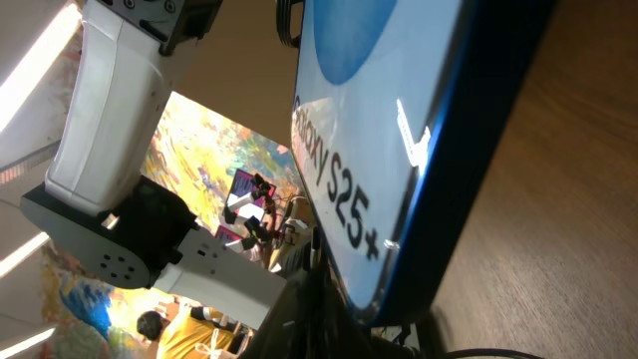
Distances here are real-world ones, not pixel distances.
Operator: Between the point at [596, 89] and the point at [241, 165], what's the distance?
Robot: about 2.52 metres
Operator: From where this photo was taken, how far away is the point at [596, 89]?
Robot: about 0.37 metres
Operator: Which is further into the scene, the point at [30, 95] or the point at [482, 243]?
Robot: the point at [30, 95]
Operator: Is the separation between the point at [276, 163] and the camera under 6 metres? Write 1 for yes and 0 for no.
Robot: 1
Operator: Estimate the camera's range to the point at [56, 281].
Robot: about 3.11 metres
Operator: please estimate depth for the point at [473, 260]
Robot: about 0.45 metres
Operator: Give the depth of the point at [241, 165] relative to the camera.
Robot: about 2.71 metres
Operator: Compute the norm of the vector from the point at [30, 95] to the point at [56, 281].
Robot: about 2.10 metres
